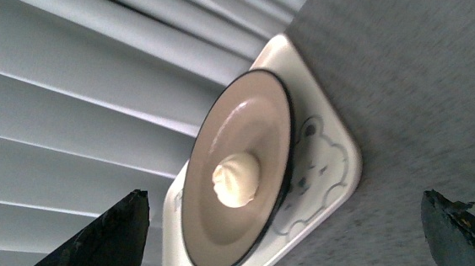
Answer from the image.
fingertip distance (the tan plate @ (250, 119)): 292 mm
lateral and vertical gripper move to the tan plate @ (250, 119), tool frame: left: 8 mm, then down: 120 mm
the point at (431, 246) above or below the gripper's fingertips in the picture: below
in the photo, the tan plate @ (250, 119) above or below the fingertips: above
